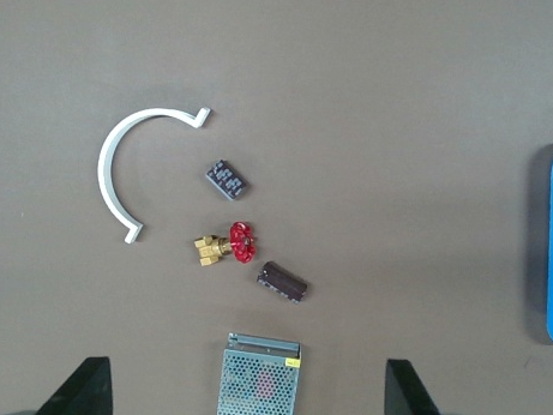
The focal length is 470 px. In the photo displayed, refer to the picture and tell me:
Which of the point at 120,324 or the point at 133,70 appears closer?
the point at 133,70

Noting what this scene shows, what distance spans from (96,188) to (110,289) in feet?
0.45

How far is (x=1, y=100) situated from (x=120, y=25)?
185 mm

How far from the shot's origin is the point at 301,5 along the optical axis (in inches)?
22.50

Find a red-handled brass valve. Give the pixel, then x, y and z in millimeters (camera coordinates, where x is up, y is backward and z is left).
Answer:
(227, 246), at (-50, -592, 62)

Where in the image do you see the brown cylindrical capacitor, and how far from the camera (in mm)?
[284, 281], 596 mm

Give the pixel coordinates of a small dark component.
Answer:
(227,179)

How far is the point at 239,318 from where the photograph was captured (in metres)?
0.63

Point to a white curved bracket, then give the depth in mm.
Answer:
[106, 163], 588 mm

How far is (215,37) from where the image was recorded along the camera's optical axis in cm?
58.0

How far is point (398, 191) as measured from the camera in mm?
596

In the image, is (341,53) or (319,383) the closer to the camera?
(341,53)

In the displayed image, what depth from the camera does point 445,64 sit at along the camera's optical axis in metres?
0.57

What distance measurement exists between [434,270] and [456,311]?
63mm

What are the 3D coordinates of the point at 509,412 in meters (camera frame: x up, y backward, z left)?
(-0.279, -0.628, -0.317)

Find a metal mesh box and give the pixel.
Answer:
(259, 385)

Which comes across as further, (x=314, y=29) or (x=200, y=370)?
(x=200, y=370)

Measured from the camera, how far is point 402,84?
579 mm

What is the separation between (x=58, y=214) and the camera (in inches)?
24.33

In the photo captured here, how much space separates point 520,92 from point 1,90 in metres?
0.66

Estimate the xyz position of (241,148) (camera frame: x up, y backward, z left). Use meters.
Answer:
(0.076, -0.597, 0.045)

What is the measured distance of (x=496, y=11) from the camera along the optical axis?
56.3 centimetres
